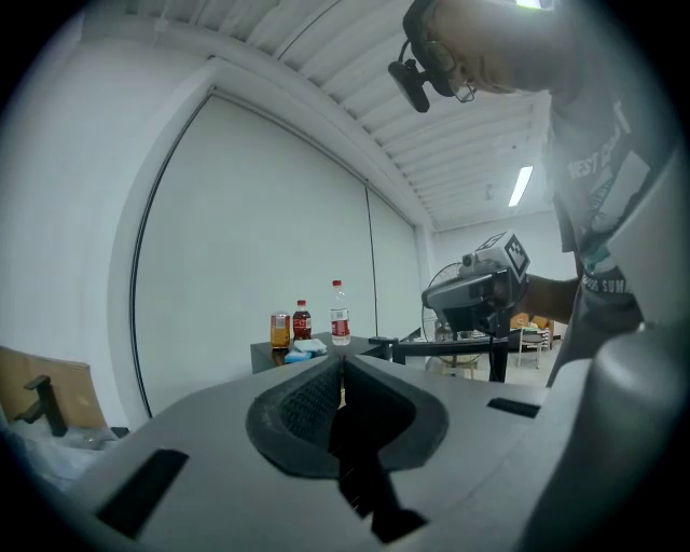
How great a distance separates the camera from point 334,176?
4.705 feet

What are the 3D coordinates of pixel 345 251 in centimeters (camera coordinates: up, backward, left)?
(19.9, -138.2, -1.2)

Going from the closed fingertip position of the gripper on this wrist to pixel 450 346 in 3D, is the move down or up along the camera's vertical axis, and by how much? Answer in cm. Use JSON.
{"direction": "down", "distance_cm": 17.2}

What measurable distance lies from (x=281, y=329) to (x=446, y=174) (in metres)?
2.902

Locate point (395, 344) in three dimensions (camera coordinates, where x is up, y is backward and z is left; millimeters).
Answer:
(-241, -522, -176)

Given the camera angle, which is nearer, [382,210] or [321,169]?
[321,169]

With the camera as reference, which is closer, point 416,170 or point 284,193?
point 284,193

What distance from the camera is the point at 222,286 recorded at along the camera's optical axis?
670 millimetres

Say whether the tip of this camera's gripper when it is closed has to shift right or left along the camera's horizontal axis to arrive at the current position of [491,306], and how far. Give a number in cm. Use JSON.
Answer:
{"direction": "right", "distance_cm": 16.9}

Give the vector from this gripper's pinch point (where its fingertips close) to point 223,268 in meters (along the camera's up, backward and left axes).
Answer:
(0.082, -0.573, 0.591)

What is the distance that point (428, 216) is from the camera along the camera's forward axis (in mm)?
3246

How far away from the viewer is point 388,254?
6.690ft

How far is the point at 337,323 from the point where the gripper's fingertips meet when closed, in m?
0.446

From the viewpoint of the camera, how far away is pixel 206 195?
628 mm

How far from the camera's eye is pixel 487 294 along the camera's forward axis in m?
0.156

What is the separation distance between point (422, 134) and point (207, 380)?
108.54 inches

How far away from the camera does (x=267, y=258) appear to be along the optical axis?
0.863 m

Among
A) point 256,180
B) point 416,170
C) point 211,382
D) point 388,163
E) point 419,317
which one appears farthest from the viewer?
point 419,317

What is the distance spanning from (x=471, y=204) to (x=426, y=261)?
1577 millimetres

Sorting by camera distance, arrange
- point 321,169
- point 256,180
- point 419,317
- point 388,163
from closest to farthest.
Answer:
point 256,180 → point 321,169 → point 388,163 → point 419,317

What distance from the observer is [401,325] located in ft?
6.732

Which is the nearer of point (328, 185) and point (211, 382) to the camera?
point (211, 382)

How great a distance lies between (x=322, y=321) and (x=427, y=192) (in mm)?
2819

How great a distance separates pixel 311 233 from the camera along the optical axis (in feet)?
3.669

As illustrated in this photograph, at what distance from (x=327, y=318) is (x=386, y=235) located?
1.436 metres

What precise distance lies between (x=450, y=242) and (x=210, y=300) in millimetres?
4205

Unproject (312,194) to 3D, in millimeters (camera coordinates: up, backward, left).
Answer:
(626, -1177, 248)
